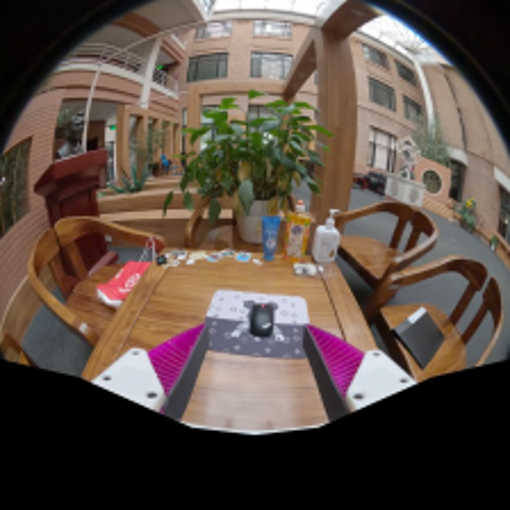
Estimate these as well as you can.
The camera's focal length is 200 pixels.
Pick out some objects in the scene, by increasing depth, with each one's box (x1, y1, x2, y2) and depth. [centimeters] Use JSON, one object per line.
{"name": "black computer mouse", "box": [250, 303, 273, 337], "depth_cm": 45.7}
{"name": "blue tube", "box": [262, 216, 280, 262], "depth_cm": 66.3}
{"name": "orange bottle", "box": [282, 200, 312, 262], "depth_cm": 66.5}
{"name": "white pump bottle", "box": [312, 209, 342, 264], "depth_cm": 66.6}
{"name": "red paper bag", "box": [96, 262, 150, 307], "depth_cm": 68.6}
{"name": "green potted plant", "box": [180, 98, 332, 244], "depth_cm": 104.7}
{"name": "wooden chair", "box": [335, 200, 439, 289], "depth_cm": 108.0}
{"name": "wooden chair", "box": [184, 196, 296, 250], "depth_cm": 126.3}

